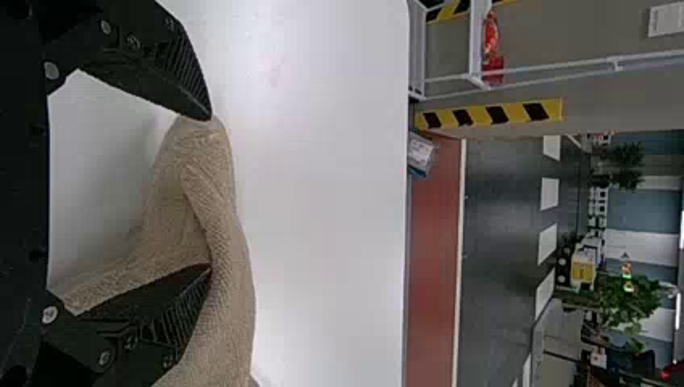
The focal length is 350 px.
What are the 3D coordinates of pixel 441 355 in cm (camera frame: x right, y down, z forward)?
(78.0, 128.8, 273.7)

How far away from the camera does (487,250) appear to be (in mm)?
3569

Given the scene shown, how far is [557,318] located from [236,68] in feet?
28.420

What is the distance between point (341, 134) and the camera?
0.392 m

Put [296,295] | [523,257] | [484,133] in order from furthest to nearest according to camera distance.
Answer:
[523,257] → [484,133] → [296,295]

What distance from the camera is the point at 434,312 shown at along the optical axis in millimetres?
2596

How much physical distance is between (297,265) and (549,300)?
8.251m

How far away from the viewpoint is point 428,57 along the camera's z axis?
212.2 centimetres

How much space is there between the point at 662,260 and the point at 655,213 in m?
1.623

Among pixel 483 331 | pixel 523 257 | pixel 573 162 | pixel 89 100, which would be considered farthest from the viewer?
pixel 573 162

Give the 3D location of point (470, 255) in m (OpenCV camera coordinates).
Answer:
(1.161, 0.576, 3.163)

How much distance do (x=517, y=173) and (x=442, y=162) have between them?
2.338m

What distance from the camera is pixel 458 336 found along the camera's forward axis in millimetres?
3036

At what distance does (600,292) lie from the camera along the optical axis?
7.473 metres

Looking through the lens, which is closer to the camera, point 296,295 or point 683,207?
point 296,295

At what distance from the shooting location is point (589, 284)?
288.90 inches

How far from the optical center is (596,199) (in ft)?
42.117

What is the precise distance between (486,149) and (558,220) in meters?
5.497

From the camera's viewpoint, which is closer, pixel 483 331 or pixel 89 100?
pixel 89 100

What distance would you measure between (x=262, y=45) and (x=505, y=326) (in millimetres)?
4882

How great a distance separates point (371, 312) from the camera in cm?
45.4

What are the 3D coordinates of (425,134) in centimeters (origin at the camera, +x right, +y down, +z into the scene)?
(55.6, -38.6, 234.4)
